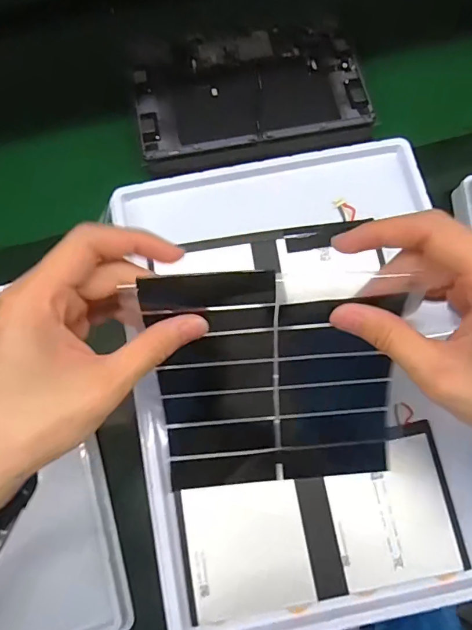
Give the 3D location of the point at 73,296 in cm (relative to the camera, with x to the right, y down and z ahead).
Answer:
(-7.8, -0.9, 20.9)

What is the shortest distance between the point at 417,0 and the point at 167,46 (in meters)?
0.376

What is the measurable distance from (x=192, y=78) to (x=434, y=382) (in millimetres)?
440

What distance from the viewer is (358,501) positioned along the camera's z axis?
0.923 ft

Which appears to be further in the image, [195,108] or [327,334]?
[195,108]

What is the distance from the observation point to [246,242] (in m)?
0.328

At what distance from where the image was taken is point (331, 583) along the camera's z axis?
268 mm

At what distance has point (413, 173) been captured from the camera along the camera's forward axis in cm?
34.3

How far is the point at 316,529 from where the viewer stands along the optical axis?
0.276 meters

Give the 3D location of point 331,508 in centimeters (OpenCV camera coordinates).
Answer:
(6.2, 12.4, 28.0)

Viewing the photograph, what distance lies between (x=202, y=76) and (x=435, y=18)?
366mm

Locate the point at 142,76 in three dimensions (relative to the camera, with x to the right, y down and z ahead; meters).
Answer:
(-0.105, -0.268, 0.491)

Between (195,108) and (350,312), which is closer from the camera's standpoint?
(350,312)

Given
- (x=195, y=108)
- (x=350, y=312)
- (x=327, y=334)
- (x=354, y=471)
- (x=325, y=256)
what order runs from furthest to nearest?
(x=195, y=108), (x=325, y=256), (x=354, y=471), (x=327, y=334), (x=350, y=312)

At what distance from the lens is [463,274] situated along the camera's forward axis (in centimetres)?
20.0

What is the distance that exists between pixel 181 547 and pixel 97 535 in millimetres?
139

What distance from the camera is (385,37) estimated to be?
662 millimetres

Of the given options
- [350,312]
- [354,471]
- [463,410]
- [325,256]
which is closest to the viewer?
[463,410]

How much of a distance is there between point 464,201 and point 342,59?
0.707 feet

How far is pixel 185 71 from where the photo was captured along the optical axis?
0.496 m

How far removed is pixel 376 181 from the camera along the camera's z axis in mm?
363

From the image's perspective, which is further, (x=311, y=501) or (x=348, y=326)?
(x=311, y=501)

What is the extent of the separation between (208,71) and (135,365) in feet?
1.365
